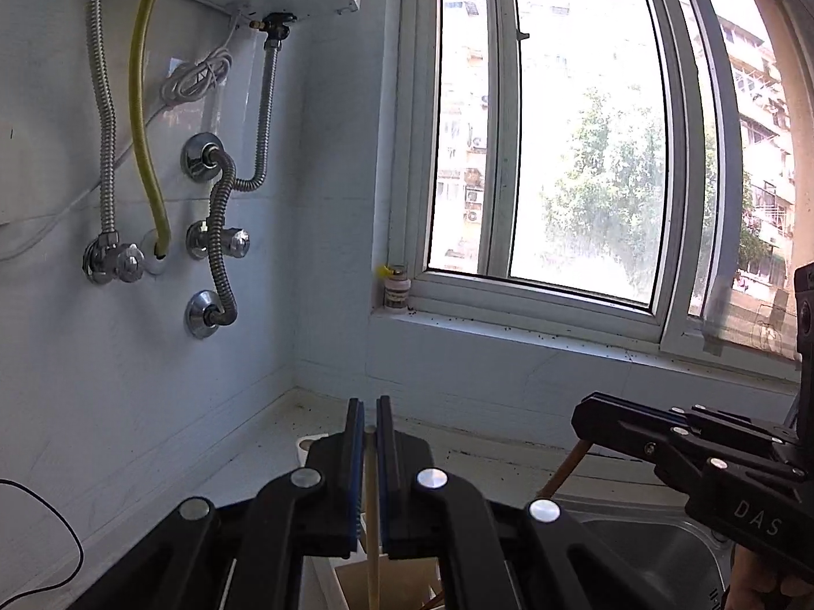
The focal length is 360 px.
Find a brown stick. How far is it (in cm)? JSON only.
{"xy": [582, 446], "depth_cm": 12.9}
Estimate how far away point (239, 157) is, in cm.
43.0
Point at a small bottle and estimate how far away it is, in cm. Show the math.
Location: (396, 285)
Edges: (396, 266), (397, 311)
Span in pixels = sqrt((397 - 396)^2 + (311 - 266)^2) = 45 px
Physical span ≈ 7.8 cm
Distance = focal length * physical span / span in pixels = 360 * 7.8 / 45 = 62.4 cm
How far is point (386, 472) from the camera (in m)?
0.082
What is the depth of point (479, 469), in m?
0.535
